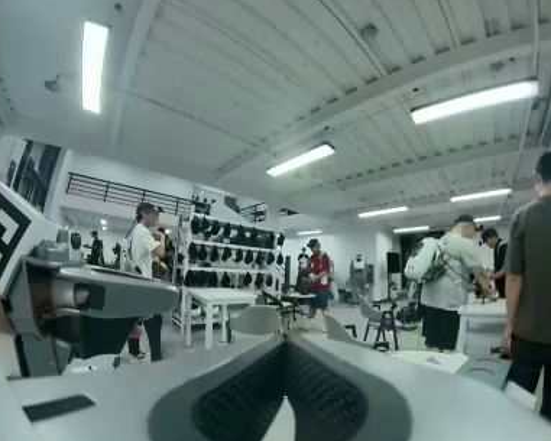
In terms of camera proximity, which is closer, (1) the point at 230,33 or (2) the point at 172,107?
(1) the point at 230,33

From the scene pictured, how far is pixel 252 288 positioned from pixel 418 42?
13.098 feet

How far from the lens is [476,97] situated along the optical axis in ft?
4.118

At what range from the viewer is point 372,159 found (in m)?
3.280

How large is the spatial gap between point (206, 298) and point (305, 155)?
202.2 cm

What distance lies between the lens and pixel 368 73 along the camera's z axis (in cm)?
174.4

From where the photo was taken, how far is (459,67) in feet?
3.946

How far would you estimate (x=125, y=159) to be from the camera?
322.2cm

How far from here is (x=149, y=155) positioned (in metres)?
3.455

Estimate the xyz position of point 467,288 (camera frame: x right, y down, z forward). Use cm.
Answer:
(161.9, 57.1, 138.7)

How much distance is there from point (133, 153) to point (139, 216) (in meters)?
1.853

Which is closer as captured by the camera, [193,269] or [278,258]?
[193,269]

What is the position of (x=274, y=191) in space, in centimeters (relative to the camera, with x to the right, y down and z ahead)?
(-3.7, -66.6, 495.9)

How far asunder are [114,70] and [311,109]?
220.7 cm

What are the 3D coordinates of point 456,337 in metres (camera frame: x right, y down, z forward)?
(1.485, 0.973, 1.308)

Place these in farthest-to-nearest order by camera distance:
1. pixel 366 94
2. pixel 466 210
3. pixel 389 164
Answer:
pixel 466 210 > pixel 389 164 > pixel 366 94

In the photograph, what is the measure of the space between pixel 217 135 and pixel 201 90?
2.770 feet

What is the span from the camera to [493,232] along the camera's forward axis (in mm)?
1942

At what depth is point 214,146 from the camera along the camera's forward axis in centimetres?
325.0

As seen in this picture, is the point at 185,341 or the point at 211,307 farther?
the point at 185,341

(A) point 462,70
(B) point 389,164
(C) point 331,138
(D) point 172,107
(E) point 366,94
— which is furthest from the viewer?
(B) point 389,164

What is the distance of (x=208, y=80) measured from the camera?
199.1 centimetres

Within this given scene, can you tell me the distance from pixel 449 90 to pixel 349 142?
147.0 centimetres
